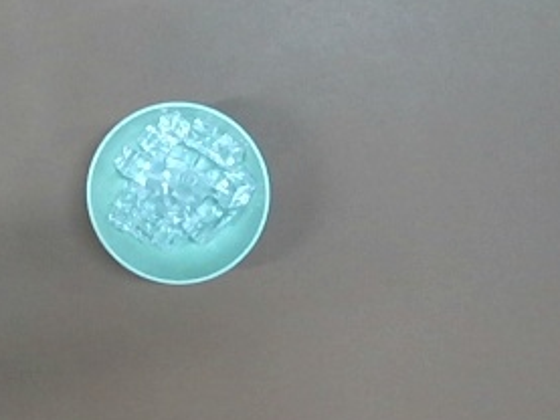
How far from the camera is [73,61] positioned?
23.63 inches

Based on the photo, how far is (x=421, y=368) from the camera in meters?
0.651

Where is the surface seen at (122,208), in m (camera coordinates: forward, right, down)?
(0.588, -0.120, 0.000)

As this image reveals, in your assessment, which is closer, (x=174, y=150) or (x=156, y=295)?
(x=174, y=150)

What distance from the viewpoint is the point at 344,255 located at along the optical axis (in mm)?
633

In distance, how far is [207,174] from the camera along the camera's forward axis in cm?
58.8

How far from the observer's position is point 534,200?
636 millimetres

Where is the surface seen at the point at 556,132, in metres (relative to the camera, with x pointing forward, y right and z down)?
(0.629, 0.212, -0.059)

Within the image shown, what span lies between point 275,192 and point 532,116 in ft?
0.674

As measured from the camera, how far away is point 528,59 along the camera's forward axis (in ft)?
2.033

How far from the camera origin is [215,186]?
0.589 metres

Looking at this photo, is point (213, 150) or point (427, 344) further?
point (427, 344)

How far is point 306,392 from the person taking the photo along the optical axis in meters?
0.648

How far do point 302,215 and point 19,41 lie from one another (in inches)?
10.16

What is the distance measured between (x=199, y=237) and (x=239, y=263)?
5.5 cm

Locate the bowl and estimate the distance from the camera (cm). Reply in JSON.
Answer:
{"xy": [178, 194], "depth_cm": 59.0}

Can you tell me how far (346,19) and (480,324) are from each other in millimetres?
265
